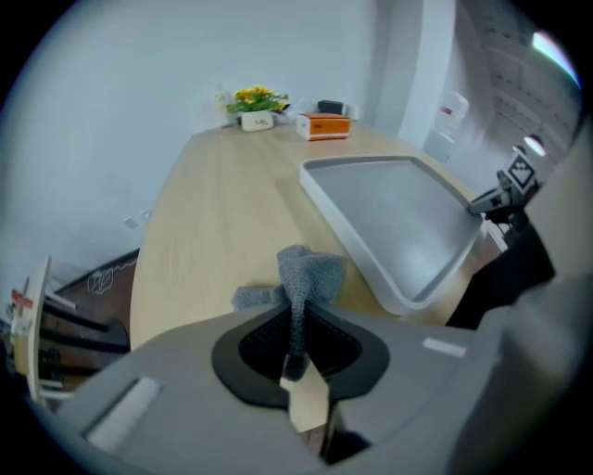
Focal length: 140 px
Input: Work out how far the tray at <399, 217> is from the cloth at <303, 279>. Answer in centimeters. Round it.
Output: 18 cm
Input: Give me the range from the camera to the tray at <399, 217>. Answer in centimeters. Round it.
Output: 19 cm
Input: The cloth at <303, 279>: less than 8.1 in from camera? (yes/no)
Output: yes
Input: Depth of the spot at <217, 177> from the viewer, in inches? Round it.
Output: 10 in
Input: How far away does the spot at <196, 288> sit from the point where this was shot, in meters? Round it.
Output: 0.13 m
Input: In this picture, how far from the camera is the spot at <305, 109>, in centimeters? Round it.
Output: 56 cm
